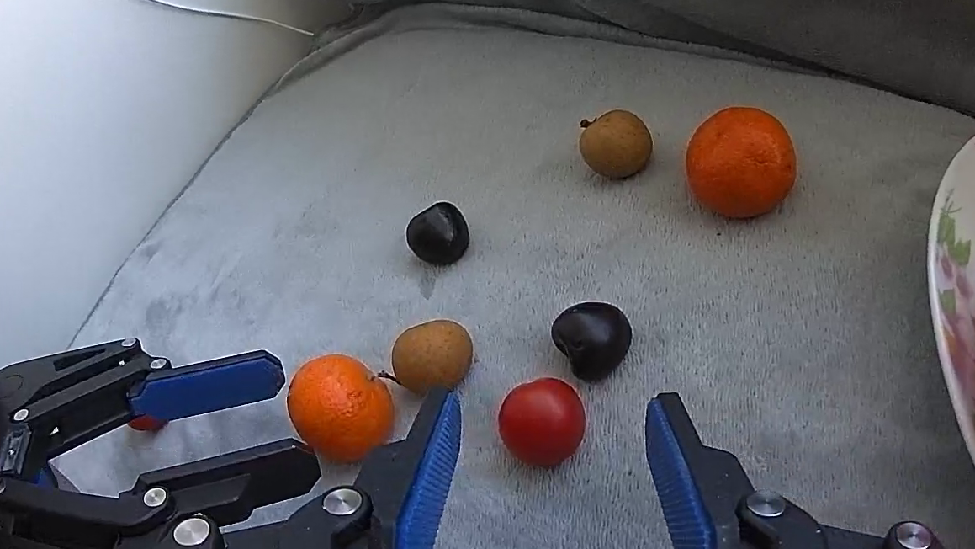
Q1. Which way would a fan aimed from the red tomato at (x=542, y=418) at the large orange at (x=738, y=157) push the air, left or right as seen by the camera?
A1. Right.

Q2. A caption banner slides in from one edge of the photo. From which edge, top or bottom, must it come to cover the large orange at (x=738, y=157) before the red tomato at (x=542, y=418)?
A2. Top.

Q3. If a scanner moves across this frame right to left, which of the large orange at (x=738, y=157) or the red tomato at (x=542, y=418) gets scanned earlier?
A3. The large orange.

